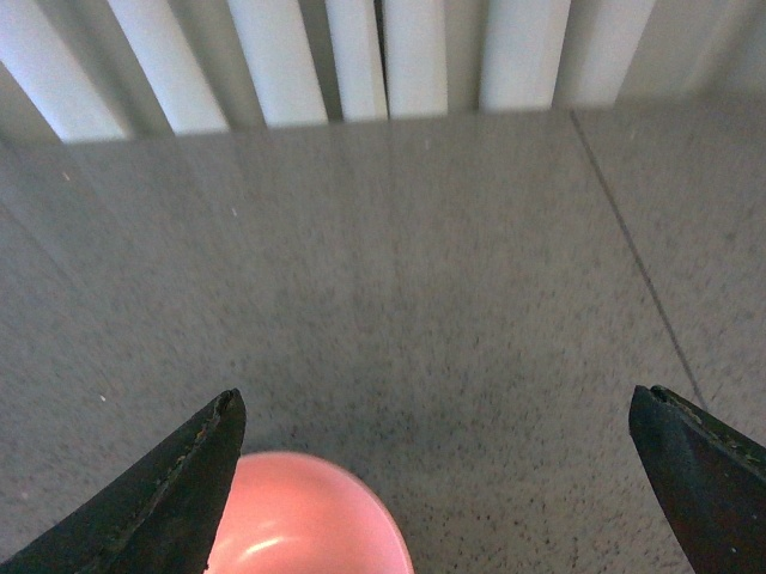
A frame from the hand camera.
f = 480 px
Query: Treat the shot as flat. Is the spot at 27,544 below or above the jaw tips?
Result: below
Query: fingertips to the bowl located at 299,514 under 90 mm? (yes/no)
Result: no
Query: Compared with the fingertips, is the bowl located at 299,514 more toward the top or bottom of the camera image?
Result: bottom
